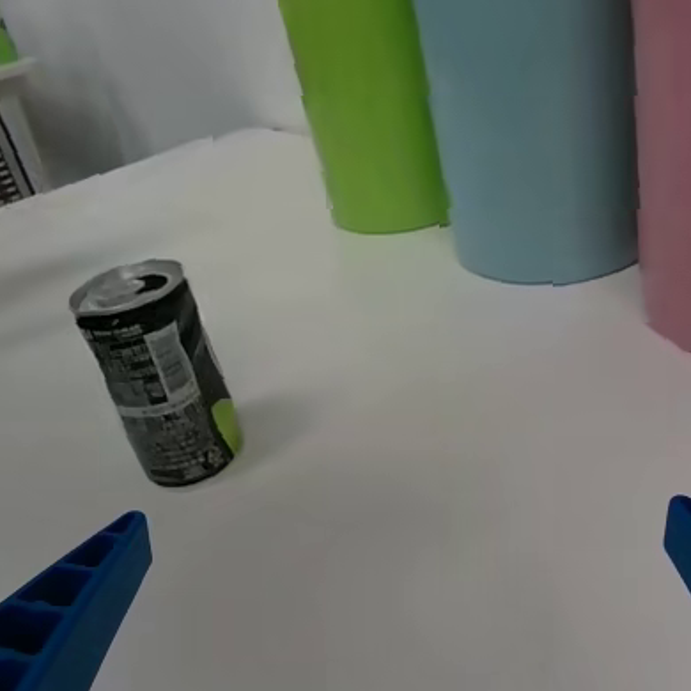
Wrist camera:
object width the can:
2.0 inches.
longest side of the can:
4.4 inches.
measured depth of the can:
12.4 inches.
